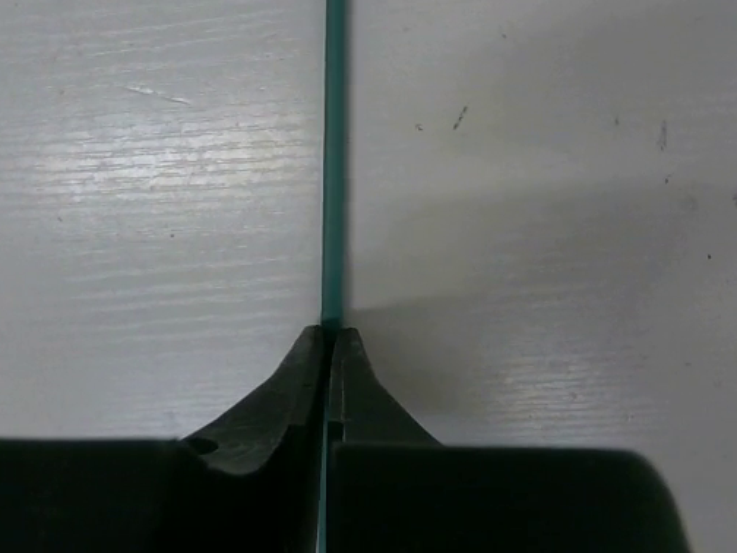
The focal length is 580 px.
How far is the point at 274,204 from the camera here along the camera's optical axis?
0.144 m

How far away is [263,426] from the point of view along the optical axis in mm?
83

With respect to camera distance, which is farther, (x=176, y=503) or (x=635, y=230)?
(x=635, y=230)

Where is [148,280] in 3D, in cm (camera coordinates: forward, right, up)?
(15.1, -5.9, -0.1)

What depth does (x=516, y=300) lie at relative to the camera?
0.145m

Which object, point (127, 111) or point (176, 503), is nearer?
point (176, 503)

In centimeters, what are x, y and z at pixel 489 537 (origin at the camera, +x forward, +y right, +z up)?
(3.0, 0.6, -1.4)

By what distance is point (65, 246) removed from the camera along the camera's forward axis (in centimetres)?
15.1

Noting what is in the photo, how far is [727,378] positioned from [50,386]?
18.2cm

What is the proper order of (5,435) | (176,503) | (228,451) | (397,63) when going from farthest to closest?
(5,435) → (397,63) → (228,451) → (176,503)

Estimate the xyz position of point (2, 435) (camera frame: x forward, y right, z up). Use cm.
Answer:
(16.6, -10.9, -4.7)

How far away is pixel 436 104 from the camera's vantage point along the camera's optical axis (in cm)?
13.6

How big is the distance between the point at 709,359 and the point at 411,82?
101 millimetres

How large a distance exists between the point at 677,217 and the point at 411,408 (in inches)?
3.20

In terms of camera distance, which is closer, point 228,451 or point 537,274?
point 228,451

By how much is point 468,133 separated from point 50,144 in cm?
10.6

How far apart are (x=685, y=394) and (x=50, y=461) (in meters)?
0.153

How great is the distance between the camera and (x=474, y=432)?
15.5 centimetres

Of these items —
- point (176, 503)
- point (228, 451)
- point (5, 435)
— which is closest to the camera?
point (176, 503)

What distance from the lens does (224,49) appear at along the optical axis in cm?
13.6

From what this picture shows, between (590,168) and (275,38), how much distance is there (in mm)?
81

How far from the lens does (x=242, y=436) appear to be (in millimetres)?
78

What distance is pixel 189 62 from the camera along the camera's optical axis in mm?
137
